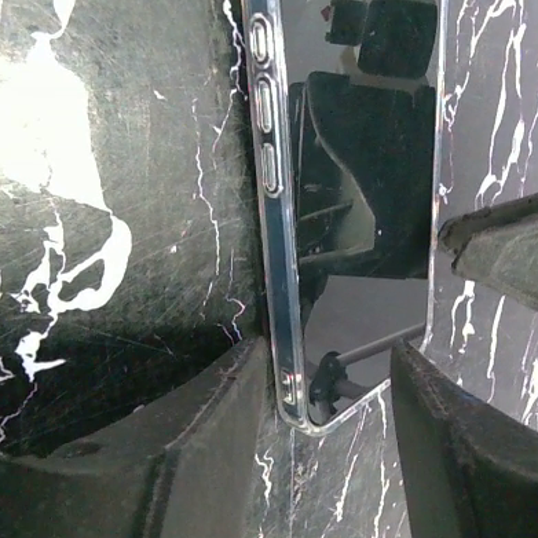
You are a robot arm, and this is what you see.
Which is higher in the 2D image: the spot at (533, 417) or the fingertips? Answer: the fingertips
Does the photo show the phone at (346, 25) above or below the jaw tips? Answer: above
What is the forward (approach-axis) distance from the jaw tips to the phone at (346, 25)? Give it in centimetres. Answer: 5.5 centimetres
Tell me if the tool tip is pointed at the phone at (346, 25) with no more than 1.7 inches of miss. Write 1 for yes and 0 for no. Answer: 0
